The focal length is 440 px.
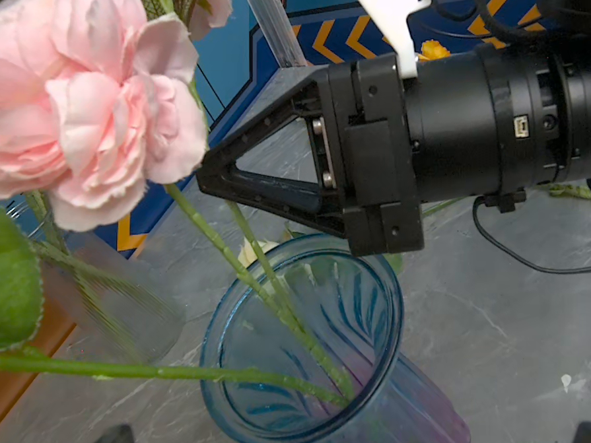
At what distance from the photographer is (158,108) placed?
0.471 feet

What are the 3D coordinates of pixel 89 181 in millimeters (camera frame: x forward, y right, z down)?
(135, -57, -11)

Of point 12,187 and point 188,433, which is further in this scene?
point 188,433

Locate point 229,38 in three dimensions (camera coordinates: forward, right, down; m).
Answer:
(0.849, -0.120, -0.326)

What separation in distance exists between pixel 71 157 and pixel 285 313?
0.457 feet

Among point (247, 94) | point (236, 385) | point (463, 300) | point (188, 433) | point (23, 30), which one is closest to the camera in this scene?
point (23, 30)

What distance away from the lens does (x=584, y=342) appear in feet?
1.137

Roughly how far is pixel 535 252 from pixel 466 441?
0.191 metres

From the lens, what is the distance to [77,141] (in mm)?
130

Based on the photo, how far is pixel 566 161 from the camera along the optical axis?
6.10 inches

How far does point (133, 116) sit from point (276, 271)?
0.412ft

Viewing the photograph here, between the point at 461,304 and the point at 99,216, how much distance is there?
0.358 metres

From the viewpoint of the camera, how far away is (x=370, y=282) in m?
0.218

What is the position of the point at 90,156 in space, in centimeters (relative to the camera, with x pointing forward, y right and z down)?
(13.3, -5.6, -1.8)

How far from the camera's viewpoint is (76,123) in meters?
0.130

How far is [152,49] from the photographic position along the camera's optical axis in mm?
143

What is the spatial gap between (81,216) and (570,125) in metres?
0.165

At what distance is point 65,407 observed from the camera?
0.567 metres

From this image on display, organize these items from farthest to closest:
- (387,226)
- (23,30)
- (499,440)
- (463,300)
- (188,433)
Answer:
(188,433)
(463,300)
(499,440)
(387,226)
(23,30)

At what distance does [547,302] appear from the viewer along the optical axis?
38.0 cm

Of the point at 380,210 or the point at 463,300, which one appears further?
the point at 463,300

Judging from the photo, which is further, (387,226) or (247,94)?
(247,94)

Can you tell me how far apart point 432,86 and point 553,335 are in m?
0.296
